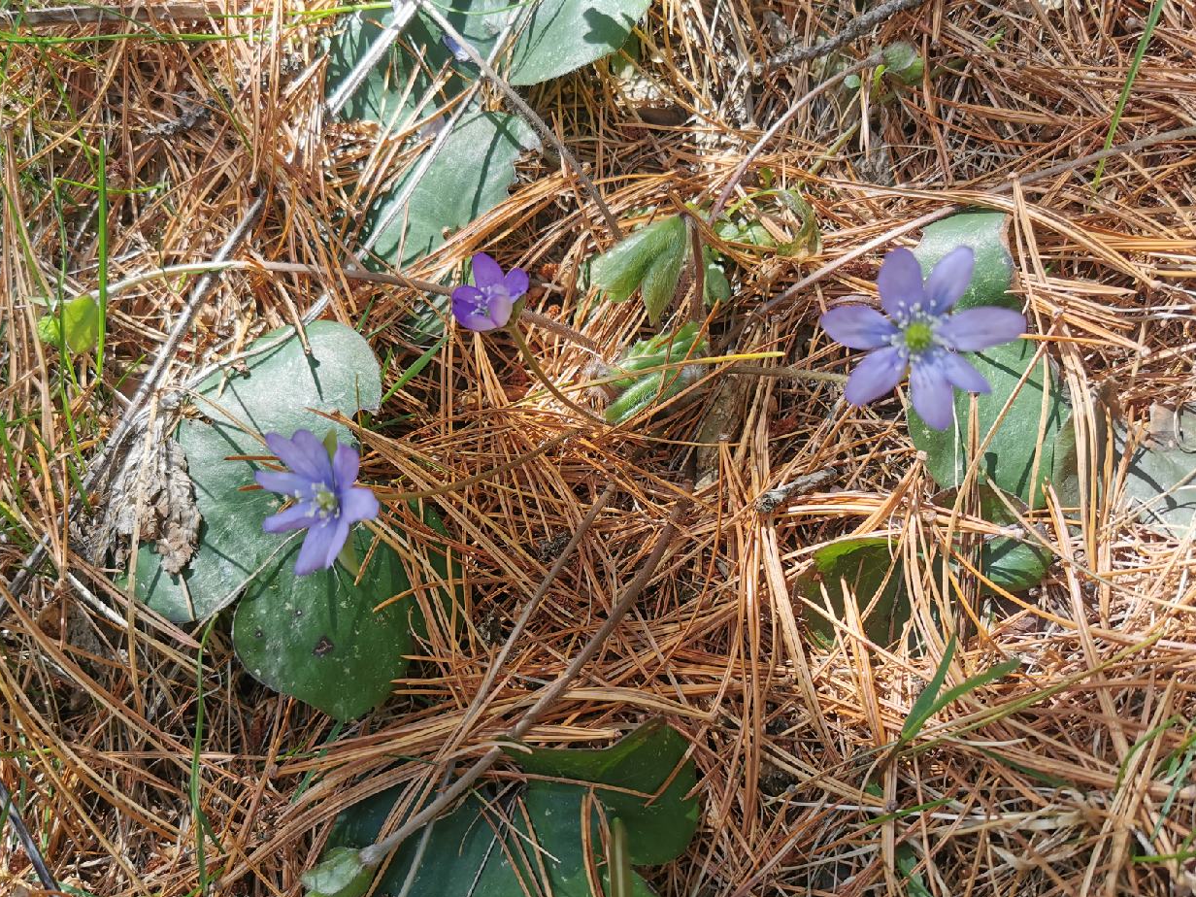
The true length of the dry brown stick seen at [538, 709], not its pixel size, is 0.07 metres.
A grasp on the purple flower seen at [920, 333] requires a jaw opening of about 0.03 metres.
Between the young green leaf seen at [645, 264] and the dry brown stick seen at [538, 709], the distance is 0.07 metres.
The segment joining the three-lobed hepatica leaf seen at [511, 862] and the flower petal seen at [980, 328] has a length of 0.10 metres.
